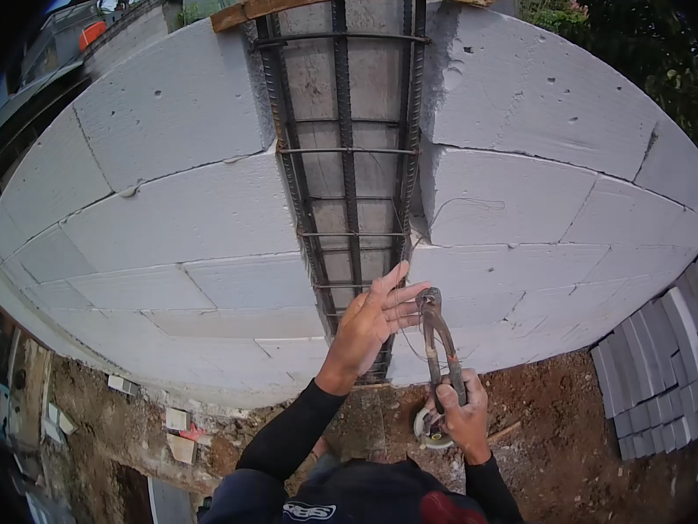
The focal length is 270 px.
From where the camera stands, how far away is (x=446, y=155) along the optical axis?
1.070 ft

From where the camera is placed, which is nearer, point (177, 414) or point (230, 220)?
point (230, 220)

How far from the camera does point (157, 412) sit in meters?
1.317

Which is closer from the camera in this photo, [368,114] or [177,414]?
[368,114]

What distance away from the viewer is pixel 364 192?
0.505 meters

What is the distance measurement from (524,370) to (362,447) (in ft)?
3.364

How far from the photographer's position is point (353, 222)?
1.492 ft

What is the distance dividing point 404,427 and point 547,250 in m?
1.180

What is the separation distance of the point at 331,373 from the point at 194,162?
0.340 meters

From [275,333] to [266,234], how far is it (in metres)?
0.377

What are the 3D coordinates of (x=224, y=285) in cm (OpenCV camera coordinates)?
(-27.3, 4.8, 53.9)

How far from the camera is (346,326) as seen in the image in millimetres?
315

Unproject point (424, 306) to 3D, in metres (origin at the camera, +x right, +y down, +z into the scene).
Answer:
(0.088, 0.051, 0.300)

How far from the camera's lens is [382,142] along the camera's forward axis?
41.7 cm

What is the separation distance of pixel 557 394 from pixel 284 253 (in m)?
1.679

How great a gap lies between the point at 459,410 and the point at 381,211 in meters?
0.395

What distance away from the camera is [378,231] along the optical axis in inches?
22.79

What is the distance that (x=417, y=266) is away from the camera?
1.726ft

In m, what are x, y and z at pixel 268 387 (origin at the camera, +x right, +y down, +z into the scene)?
(-0.432, 0.649, 1.253)

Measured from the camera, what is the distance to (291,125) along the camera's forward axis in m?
0.367
